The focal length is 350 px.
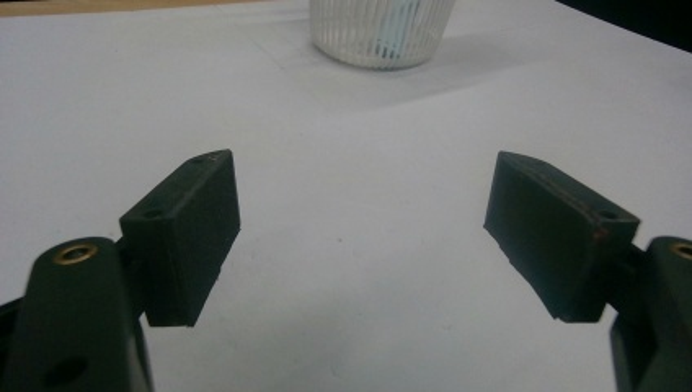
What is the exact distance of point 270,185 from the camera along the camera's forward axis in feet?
0.636

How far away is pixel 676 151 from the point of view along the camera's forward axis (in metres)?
0.283

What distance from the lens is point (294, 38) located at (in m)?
0.340

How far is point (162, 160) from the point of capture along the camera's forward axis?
195 millimetres

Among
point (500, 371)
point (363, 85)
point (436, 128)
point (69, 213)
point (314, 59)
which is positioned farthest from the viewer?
point (314, 59)

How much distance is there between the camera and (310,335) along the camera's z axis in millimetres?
138

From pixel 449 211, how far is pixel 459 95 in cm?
14.3

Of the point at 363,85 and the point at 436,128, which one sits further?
the point at 363,85

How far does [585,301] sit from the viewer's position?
7.7 cm

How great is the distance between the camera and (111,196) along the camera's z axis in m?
0.172

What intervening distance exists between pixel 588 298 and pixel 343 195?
0.437 ft

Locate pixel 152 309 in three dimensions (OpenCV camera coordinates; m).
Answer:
(-0.041, 0.025, 0.076)

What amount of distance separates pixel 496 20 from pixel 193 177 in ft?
1.673

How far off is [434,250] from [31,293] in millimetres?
154

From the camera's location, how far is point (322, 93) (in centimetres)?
27.1

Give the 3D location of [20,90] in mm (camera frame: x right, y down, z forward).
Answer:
(-205, -66, 223)

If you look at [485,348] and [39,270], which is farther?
[485,348]

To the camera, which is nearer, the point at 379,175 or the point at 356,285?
the point at 356,285

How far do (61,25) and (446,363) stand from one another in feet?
1.248

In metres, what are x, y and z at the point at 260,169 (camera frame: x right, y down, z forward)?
(-0.048, -0.015, 0.202)

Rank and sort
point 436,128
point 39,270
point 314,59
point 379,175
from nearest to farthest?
point 39,270, point 379,175, point 436,128, point 314,59

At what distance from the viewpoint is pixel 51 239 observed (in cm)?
15.1

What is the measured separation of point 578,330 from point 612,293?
0.101 meters
